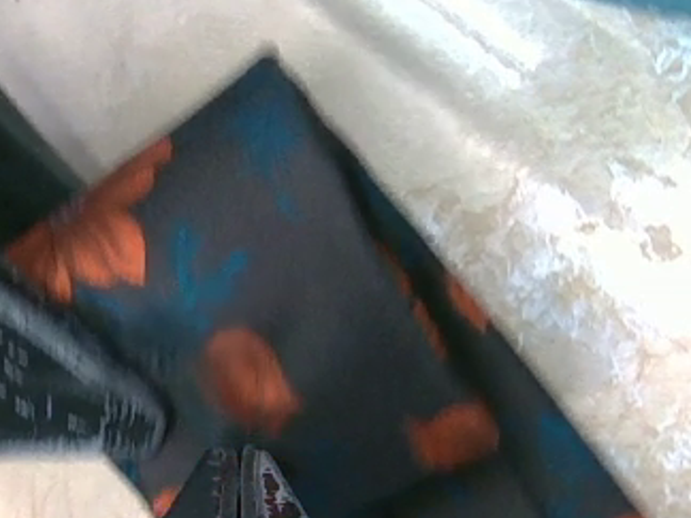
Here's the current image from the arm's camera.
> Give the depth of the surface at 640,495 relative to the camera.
about 6.7 inches
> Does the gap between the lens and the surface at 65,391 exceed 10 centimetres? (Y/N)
Y
